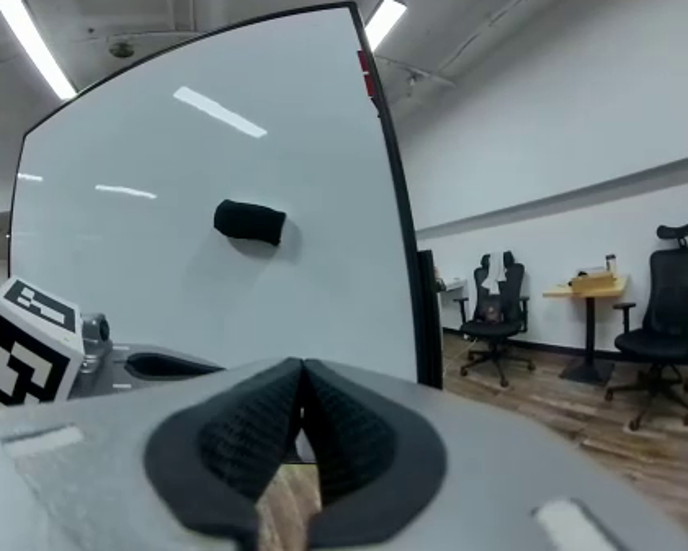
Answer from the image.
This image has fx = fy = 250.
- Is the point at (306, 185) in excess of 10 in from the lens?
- yes
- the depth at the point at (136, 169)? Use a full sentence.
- The photo places the point at (136, 169) at a depth of 14.7 in.
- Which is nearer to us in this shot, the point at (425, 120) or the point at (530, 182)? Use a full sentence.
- Between the point at (530, 182) and the point at (425, 120), the nearer to the camera turns out to be the point at (530, 182).
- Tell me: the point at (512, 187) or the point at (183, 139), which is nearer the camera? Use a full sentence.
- Of the two, the point at (512, 187) and the point at (183, 139), the one nearest the camera is the point at (183, 139).
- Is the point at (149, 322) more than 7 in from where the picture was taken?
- yes
